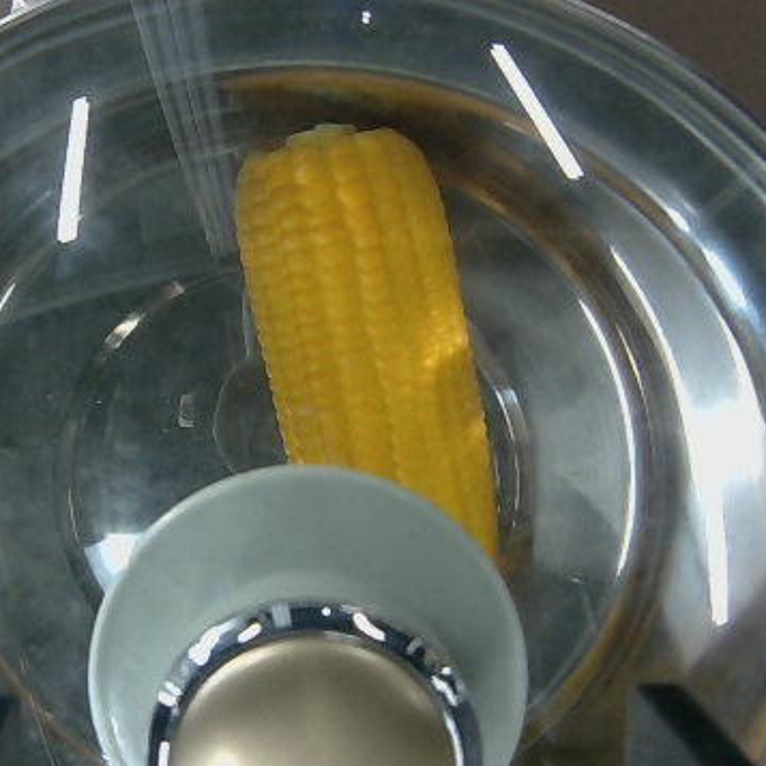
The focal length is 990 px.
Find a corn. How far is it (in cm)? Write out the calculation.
Pixel: (346, 245)
Edge pixels: (267, 367), (466, 331)
Size in the image = sqrt((466 - 267)^2 + (367 - 331)^2) = 202 px
Real size: about 4.7 cm
Depth = focal length * real size / size in the image = 990 * 4.7 / 202 = 23.0 cm
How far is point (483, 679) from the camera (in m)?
0.150
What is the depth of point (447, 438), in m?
0.226
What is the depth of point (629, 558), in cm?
28.0
